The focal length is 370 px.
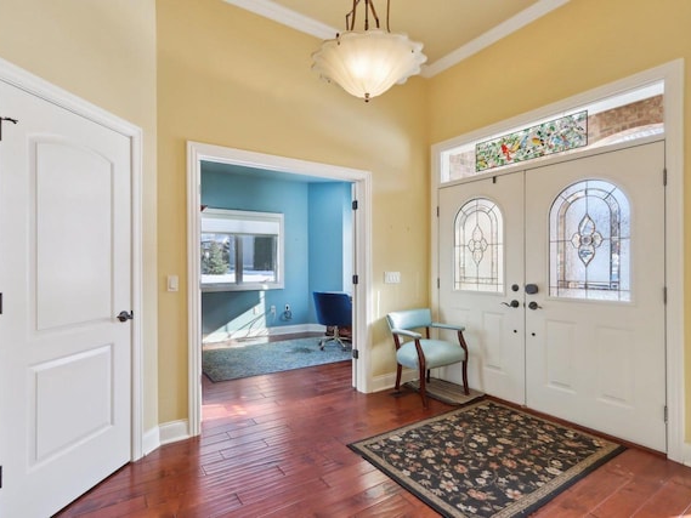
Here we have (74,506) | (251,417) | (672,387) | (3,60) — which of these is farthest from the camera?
(251,417)

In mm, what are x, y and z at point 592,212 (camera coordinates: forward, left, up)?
(2844, -1912, 359)

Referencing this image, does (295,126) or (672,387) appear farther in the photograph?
(295,126)

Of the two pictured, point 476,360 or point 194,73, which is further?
point 476,360

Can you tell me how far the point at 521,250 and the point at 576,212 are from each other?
530 mm

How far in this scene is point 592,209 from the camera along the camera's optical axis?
285cm

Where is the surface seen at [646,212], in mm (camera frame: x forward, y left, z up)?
(2526, -2073, 318)

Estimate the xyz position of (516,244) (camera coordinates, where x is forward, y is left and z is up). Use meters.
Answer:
(3.32, -1.55, 0.13)

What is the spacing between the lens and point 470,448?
2.58m

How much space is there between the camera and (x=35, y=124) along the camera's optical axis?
1.85 metres

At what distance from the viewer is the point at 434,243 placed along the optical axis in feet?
13.5

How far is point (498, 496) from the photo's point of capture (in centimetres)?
205

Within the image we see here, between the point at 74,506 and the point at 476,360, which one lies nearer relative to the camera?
the point at 74,506

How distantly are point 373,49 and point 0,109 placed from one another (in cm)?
180

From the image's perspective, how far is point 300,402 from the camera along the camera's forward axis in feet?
11.5

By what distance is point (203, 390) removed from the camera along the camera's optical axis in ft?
12.7

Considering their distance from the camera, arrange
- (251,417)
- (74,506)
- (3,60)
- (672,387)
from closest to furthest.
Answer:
(3,60) → (74,506) → (672,387) → (251,417)

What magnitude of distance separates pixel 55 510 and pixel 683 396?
378 centimetres

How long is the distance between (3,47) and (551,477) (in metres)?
3.69

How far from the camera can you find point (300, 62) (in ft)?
11.0

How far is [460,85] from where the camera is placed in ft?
12.6

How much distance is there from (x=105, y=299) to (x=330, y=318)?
12.1 ft

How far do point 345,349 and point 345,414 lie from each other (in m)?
2.37
